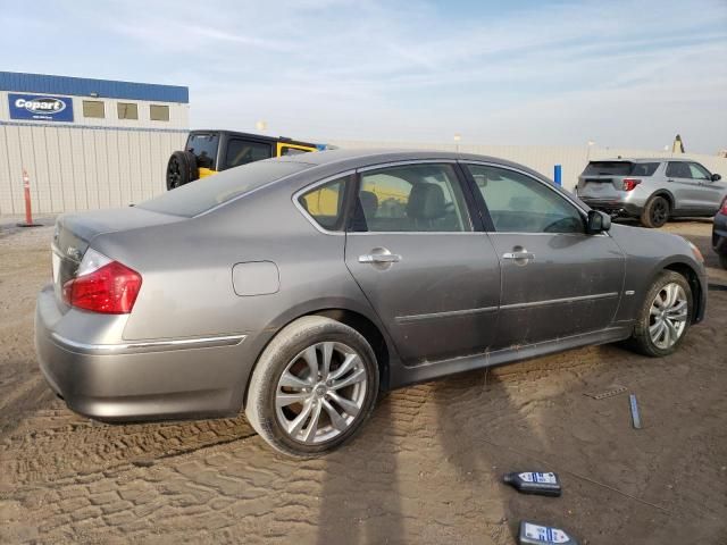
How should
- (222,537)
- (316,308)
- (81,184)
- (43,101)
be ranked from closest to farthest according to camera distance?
(222,537), (316,308), (81,184), (43,101)

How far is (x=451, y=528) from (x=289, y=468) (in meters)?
0.85

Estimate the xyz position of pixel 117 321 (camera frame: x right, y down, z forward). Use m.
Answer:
(-1.02, 0.20, 2.33)

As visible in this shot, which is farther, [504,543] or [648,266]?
[648,266]

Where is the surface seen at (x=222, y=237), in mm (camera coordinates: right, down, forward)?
(-647, -159, 2586)

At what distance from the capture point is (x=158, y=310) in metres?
2.37

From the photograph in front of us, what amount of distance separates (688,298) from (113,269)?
162 inches

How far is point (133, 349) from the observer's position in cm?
235

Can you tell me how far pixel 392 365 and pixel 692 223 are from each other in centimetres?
1406

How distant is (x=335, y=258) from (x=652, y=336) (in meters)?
2.79

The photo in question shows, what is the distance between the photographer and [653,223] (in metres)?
12.0

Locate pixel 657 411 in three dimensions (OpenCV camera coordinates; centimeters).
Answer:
(178, 84, 343)

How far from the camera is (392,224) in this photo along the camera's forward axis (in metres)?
3.09

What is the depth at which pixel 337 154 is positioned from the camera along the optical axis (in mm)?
3334

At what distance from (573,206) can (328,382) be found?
2141 mm

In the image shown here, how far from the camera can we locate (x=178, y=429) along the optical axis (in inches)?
122

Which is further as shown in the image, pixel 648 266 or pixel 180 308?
pixel 648 266

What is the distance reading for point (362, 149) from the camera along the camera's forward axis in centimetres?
362

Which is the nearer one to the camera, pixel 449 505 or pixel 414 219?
pixel 449 505

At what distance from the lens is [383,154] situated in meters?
3.28

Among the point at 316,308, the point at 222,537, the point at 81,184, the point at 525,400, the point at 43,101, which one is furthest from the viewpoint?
the point at 43,101

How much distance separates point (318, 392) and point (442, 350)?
80 centimetres

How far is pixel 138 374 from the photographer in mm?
2385
